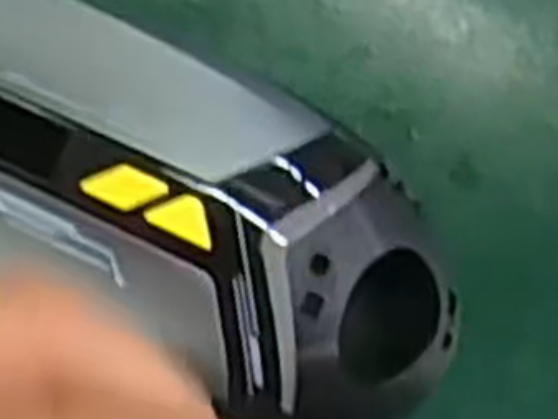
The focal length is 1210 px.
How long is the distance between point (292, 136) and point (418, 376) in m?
0.058

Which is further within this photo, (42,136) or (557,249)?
(557,249)

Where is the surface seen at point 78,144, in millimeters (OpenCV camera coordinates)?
(-35, -11, 210)

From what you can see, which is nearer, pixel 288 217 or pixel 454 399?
pixel 288 217

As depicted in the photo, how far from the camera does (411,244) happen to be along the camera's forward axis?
0.228 metres

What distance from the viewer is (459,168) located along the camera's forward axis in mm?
257

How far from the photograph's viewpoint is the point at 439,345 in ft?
0.791

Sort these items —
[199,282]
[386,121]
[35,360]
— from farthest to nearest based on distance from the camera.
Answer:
[386,121] → [199,282] → [35,360]

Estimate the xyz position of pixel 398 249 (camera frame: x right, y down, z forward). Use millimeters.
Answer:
(22, 7, 225)

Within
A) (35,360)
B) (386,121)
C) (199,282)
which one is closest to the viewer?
(35,360)

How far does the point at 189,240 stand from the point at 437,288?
0.181ft

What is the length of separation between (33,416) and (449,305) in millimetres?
107

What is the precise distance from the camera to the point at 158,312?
207 millimetres

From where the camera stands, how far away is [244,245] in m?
0.208

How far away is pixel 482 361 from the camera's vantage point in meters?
0.260

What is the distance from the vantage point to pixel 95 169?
0.207 meters

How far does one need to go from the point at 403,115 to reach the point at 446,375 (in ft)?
0.181

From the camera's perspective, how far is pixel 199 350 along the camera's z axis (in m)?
0.209

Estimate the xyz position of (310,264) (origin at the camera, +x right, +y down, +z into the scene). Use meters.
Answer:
(0.005, 0.010, 0.214)

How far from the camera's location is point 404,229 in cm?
23.1

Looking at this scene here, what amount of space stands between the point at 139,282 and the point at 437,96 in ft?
0.286

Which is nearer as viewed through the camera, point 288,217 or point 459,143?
point 288,217

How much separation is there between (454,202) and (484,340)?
0.030 meters
